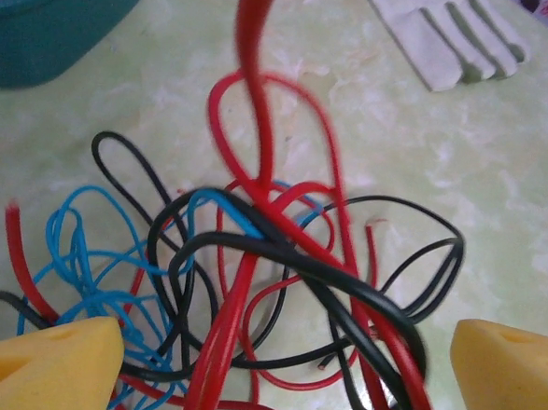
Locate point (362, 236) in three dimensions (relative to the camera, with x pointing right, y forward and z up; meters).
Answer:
(0.054, 0.224, -0.019)

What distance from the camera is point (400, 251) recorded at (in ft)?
0.744

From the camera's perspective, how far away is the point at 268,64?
26.2cm

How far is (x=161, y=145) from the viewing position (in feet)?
0.709

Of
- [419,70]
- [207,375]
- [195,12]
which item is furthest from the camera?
[419,70]

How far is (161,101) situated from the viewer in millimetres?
228

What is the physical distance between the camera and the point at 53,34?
0.180 metres

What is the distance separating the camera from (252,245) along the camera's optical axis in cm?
7.6

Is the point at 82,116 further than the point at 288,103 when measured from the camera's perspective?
No

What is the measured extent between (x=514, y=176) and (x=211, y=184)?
9.16 inches

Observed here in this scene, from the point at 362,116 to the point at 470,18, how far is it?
0.174 meters

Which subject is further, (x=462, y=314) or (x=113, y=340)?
(x=462, y=314)

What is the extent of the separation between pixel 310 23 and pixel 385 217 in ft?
0.556

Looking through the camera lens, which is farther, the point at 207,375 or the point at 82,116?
the point at 82,116

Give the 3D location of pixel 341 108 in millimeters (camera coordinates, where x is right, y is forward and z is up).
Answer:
(49, 263, 70)

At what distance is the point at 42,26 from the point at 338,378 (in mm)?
222

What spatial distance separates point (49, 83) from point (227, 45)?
0.382 feet

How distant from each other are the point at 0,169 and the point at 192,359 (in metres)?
0.137

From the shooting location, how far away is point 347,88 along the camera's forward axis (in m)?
0.272

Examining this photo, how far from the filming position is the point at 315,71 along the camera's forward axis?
27.1 centimetres

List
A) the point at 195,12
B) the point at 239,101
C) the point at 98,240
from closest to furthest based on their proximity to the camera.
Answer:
1. the point at 98,240
2. the point at 239,101
3. the point at 195,12

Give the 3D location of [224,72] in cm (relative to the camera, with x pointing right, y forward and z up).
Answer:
(-3.4, 24.9, 9.1)

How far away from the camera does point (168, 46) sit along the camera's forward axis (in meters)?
0.247
